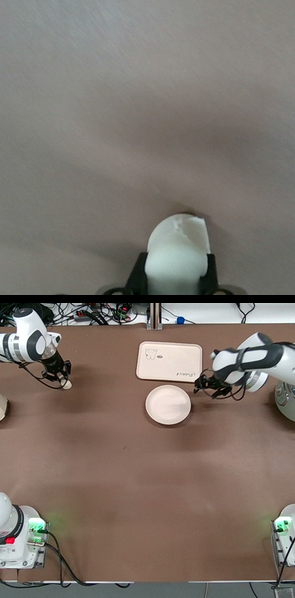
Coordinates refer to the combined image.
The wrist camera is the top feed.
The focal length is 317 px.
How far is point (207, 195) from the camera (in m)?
0.154
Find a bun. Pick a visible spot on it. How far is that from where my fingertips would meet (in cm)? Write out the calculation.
Where the fingertips would meet: pixel (175, 284), depth ~ 16.4 cm
Bun: pixel (176, 253), depth ~ 13.2 cm
Ahead = object depth - fingertip depth = 13.2 - 16.4 = -3.2 cm
Right of the fingertips ~ 0.2 cm
Down from the fingertips ~ -2.5 cm
Total distance = sqrt(ahead**2 + right**2 + down**2) = sqrt((-3.2)**2 + 0.2**2 + (-2.5)**2) = 4.1 cm
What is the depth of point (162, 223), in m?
0.150
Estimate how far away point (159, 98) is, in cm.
14.1
